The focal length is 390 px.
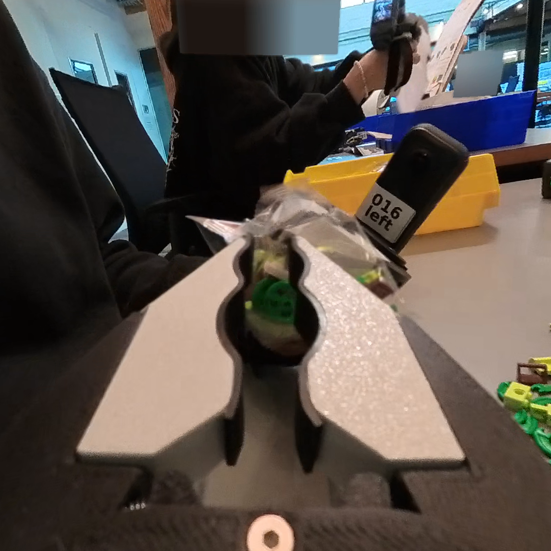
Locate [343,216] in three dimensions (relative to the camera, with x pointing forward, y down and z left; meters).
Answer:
(0.175, -0.027, -0.031)

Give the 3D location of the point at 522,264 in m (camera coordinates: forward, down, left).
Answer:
(0.422, -0.013, -0.268)

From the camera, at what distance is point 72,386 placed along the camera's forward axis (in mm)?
75

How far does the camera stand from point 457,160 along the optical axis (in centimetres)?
25.1

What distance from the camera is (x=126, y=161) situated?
109.7 centimetres

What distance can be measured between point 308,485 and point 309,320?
0.147 metres

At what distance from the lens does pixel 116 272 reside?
394 millimetres

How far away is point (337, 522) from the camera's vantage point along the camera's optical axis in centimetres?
5.2

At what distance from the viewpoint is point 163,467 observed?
0.207ft

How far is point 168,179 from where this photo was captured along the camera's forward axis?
97.3 cm

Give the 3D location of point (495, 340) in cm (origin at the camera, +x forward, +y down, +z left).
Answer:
(30.2, 5.0, -17.1)

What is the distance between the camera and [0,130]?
0.823 ft

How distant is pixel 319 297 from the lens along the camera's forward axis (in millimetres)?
101

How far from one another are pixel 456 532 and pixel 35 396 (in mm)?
232
